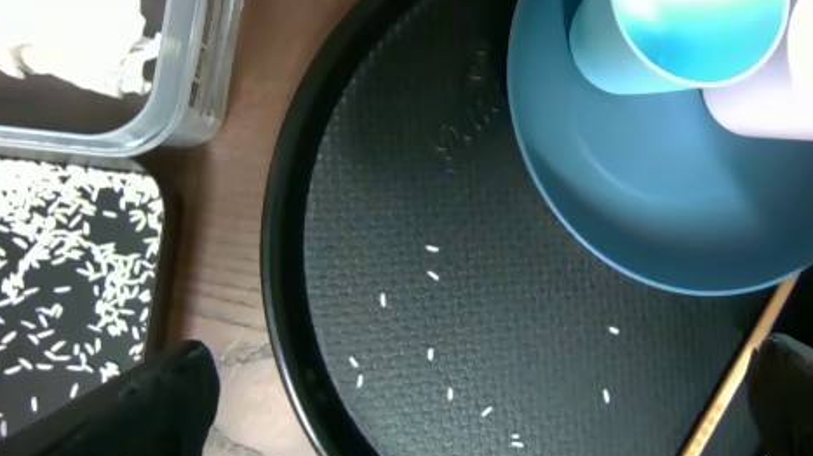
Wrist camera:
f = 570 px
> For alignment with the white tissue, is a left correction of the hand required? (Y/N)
Y
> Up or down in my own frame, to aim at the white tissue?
up
